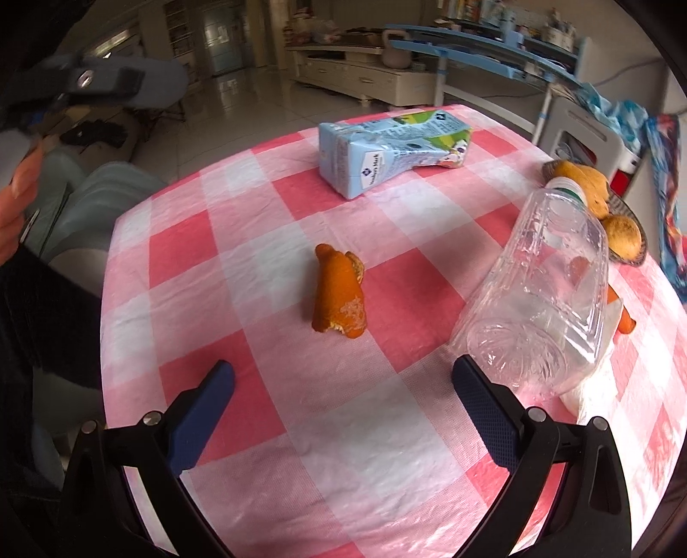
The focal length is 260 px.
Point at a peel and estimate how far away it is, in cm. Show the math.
Position in the image: (339, 296)
Endpoints: (316, 290), (363, 292)
Size in pixels = sqrt((363 - 316)**2 + (292 - 290)**2) = 47 px
Real size ~ 2.1 cm
Distance = focal length * real size / size in pixels = 260 * 2.1 / 47 = 11.6 cm
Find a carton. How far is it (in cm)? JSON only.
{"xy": [386, 150], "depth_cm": 14.0}
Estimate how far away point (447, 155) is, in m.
0.163
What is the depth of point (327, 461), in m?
0.089
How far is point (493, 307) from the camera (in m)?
0.082
